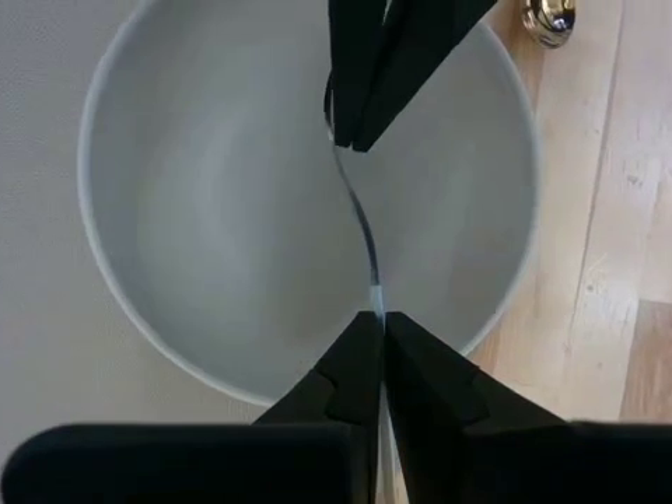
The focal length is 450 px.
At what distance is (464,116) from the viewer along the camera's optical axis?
174 mm

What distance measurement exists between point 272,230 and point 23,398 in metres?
0.129

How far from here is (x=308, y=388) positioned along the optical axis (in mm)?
67

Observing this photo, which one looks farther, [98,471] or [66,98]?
[66,98]

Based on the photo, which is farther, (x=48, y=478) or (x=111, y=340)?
(x=111, y=340)

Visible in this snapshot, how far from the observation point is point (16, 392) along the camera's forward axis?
19.3 centimetres

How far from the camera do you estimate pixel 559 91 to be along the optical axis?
0.797ft

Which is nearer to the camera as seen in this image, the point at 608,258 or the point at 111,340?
the point at 111,340

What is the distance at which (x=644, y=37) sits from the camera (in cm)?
25.3

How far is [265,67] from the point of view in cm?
18.8

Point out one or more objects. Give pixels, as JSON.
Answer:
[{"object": "silver shaft", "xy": [375, 297]}]

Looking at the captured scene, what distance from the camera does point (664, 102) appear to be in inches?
10.19

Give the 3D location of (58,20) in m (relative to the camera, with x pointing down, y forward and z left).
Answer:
(-0.096, 0.188, 0.115)

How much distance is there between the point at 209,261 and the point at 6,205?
0.086m

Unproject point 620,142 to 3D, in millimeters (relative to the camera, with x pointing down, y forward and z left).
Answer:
(-62, 254, -162)

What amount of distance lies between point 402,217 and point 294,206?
0.162 ft

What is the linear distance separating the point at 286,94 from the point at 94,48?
0.082 m

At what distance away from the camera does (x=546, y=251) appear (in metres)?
0.248
